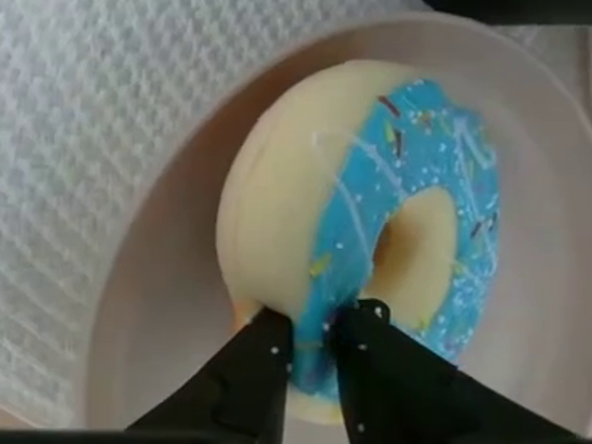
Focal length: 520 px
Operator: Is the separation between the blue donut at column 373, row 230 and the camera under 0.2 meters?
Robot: yes
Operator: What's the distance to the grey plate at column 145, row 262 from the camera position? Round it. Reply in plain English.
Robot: The camera is 0.11 meters from the grey plate at column 145, row 262.
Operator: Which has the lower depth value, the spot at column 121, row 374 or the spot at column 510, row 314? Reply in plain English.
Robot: The nearer one is the spot at column 121, row 374.
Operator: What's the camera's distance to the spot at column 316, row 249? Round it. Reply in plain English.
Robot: Looks like 0.10 meters.
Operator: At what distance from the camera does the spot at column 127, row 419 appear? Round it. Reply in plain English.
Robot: Depth: 0.12 meters.
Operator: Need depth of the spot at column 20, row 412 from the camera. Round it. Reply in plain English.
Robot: I'd say 0.11 meters.
